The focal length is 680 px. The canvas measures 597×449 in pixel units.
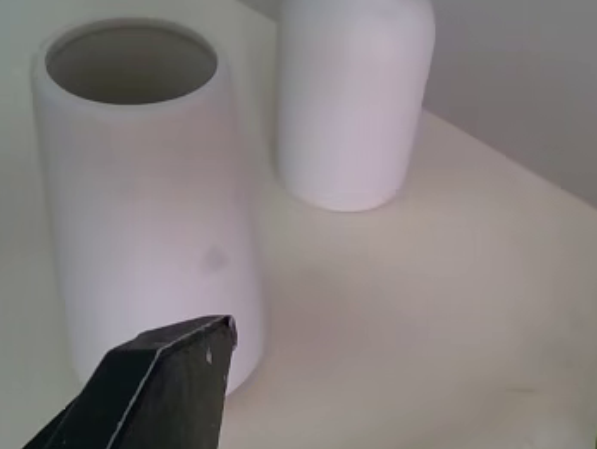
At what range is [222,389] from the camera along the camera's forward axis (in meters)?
0.10

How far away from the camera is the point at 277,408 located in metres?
0.28

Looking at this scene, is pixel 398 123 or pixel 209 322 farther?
pixel 398 123

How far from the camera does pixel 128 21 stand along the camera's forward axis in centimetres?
22.6

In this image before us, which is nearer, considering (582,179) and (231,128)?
(231,128)

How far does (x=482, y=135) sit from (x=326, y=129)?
148mm

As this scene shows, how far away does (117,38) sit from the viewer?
0.23 m

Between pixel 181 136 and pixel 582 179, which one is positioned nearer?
pixel 181 136

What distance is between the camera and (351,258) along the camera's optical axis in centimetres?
34.9

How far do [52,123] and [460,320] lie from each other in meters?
0.21

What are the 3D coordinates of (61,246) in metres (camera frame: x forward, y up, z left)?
(0.235, -0.008, 0.077)

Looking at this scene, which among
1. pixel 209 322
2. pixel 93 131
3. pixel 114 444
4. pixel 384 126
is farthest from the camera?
pixel 384 126

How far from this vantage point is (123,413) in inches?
2.72

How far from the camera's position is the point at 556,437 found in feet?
0.91

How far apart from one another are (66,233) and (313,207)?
169mm

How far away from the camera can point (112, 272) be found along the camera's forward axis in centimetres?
22.6

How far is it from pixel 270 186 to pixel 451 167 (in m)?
0.11

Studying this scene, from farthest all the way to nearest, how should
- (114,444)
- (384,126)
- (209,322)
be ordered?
(384,126)
(209,322)
(114,444)

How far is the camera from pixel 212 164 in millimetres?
211

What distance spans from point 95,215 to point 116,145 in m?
0.03

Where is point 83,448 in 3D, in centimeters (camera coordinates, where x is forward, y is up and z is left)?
(6.5, -2.1, 2.0)

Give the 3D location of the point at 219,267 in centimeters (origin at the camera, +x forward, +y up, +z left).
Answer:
(23.5, -1.5, 2.6)

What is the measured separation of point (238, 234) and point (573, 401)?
0.567ft
